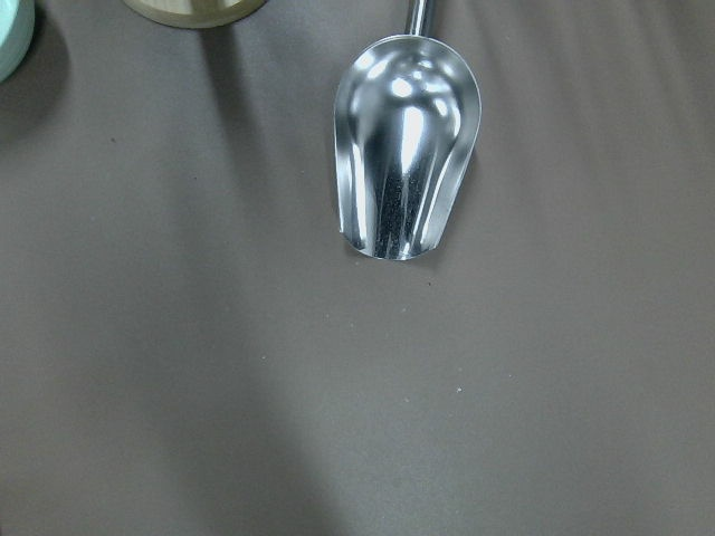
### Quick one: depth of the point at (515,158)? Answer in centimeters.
38.2 cm

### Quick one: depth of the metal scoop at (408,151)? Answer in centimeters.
35.2 cm

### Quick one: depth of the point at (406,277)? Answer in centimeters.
37.6 cm

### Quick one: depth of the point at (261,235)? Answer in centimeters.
37.3 cm

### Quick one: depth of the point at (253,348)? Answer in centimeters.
37.0 cm

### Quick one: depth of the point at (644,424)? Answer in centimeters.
37.7 cm

